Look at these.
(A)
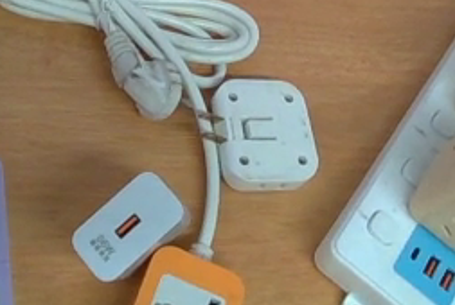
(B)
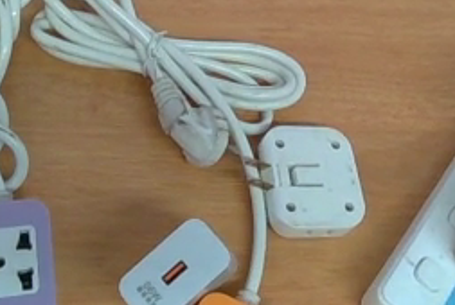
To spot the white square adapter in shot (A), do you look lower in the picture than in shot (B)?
no

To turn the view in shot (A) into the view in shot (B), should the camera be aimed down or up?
up

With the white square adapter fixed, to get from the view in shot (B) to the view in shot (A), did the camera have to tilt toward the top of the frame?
no

